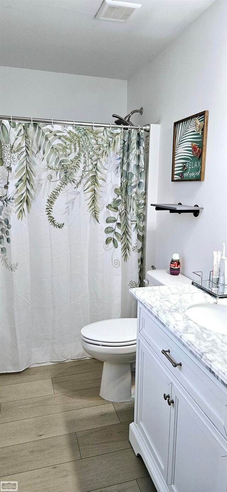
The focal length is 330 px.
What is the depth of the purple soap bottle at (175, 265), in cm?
205.7
